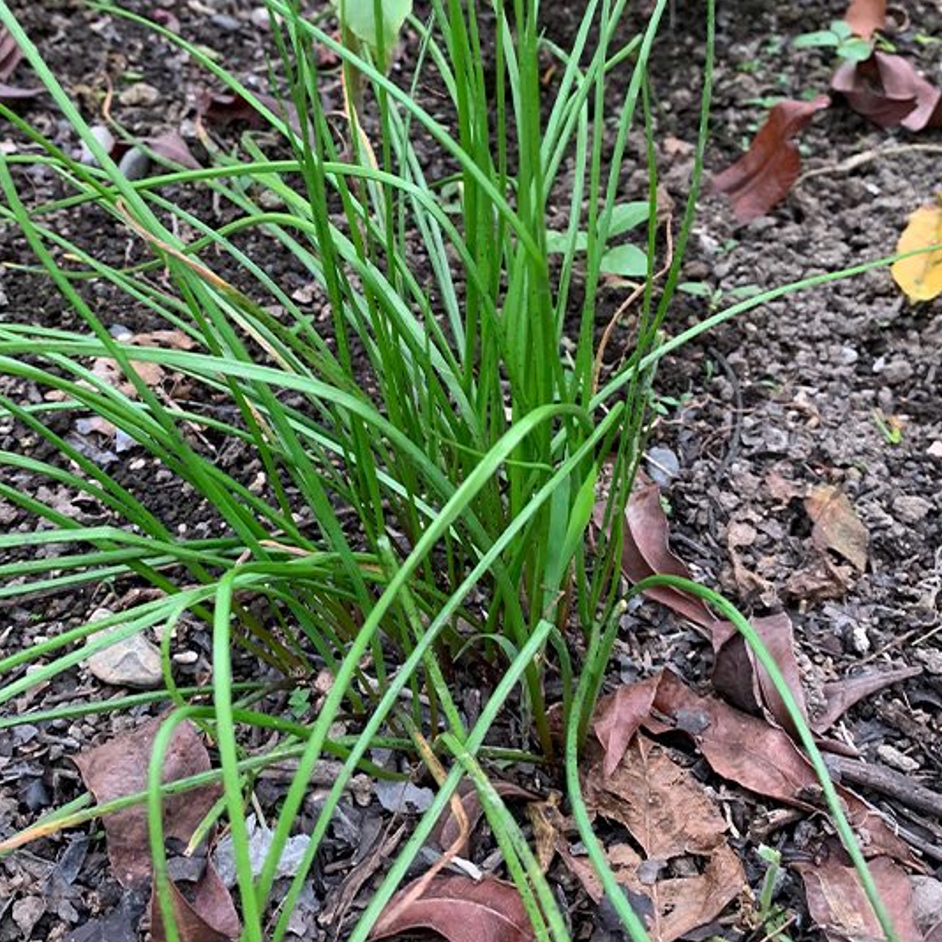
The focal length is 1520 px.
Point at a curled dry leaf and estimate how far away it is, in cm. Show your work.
Pixel: (662, 837)
Opposite edges: (593, 736), (706, 925)
Size in pixels = √((706 − 593)² + (925 − 736)²) = 220 px
True size ≈ 7.9 cm
Depth = focal length × true size / size in pixels = 1520 × 7.9 / 220 = 54.6 cm
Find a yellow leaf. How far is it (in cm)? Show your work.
Pixel: (925, 263)
Opposite edges: (914, 302), (939, 194)
Size in pixels = √((939 − 914)² + (302 − 194)²) = 111 px
True size ≈ 5.5 cm
Depth = focal length × true size / size in pixels = 1520 × 5.5 / 111 = 75.3 cm
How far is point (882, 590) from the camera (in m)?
0.632
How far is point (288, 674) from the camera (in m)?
0.583
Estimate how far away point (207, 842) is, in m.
0.550
